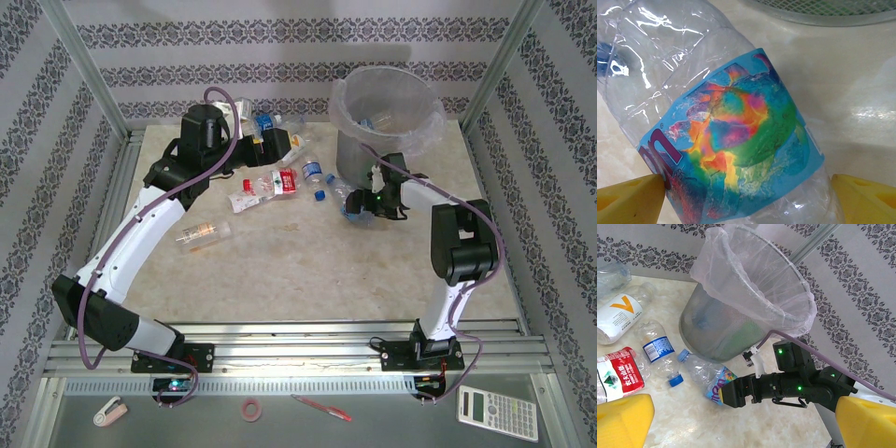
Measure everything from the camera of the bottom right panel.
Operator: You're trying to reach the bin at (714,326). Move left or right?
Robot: left
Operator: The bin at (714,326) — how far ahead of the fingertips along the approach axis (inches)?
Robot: 12.3
